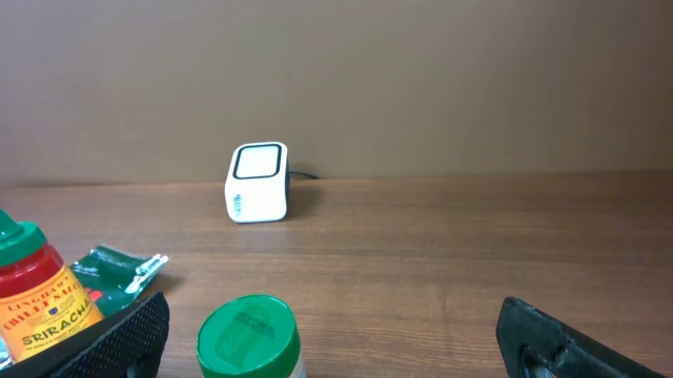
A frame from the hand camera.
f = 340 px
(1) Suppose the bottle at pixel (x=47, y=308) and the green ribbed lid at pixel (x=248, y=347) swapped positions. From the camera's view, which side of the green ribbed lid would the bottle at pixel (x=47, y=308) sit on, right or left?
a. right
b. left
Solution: a. right
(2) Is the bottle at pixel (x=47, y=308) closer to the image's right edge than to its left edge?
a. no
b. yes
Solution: a. no
